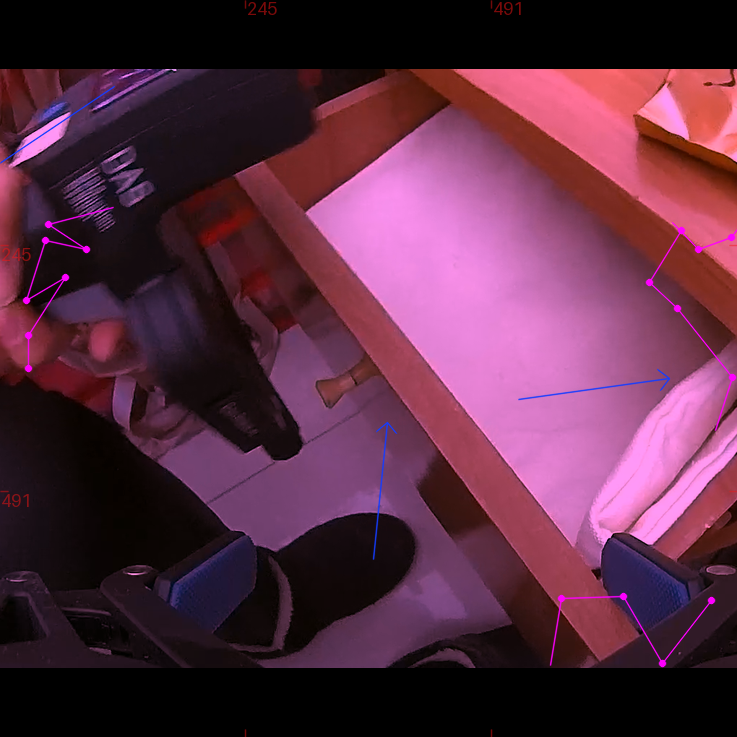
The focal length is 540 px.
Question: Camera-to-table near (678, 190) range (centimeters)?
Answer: 15.0

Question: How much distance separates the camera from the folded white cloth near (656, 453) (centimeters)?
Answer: 19.4

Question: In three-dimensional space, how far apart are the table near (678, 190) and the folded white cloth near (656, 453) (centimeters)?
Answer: 10.4

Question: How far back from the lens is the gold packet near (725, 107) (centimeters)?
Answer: 14.0

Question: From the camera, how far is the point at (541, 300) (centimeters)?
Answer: 28.6

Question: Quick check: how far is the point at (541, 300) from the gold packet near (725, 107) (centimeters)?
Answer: 15.7

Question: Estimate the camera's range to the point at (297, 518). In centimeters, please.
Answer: 58.8

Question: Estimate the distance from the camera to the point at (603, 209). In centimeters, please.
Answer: 17.4

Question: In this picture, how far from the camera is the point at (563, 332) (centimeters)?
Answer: 27.6

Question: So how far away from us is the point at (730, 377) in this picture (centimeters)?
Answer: 19.4

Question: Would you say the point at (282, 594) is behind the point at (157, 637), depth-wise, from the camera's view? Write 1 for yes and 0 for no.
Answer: 1

